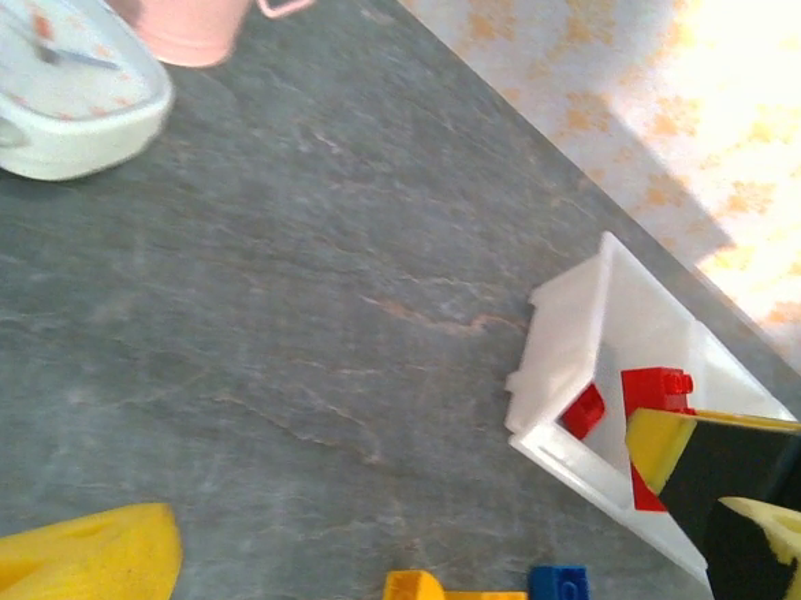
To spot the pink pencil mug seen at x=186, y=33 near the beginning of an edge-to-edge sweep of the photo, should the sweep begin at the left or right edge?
left
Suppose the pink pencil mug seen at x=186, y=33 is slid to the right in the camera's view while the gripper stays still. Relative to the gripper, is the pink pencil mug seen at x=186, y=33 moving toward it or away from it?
toward it
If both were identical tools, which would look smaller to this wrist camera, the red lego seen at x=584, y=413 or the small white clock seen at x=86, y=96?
the red lego
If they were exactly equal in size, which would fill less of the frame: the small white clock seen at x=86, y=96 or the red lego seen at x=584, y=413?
the red lego
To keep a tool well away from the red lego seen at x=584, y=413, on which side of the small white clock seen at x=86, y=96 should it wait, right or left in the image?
left
